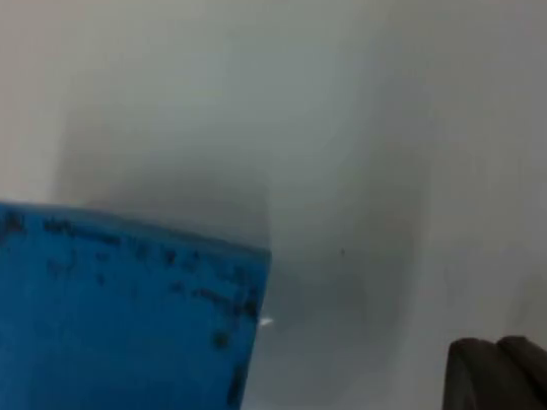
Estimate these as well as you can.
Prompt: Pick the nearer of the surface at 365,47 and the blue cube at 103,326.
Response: The blue cube at 103,326

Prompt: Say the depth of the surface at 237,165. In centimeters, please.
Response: Around 16.1 cm

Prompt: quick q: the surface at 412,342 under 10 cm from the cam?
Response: No

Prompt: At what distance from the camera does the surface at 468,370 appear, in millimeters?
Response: Around 105 mm

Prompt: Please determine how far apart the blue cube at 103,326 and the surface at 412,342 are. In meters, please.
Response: Around 0.084 m

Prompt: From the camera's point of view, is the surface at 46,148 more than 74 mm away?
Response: Yes

